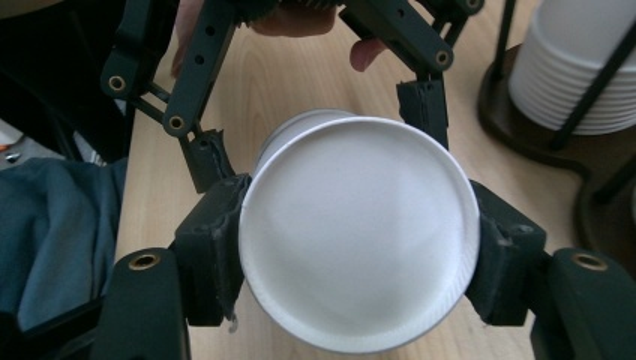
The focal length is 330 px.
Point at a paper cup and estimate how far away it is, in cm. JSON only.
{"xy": [359, 240], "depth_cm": 7.8}
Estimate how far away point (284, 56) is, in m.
0.31
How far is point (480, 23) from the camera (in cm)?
27.4
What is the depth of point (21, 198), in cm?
26.6
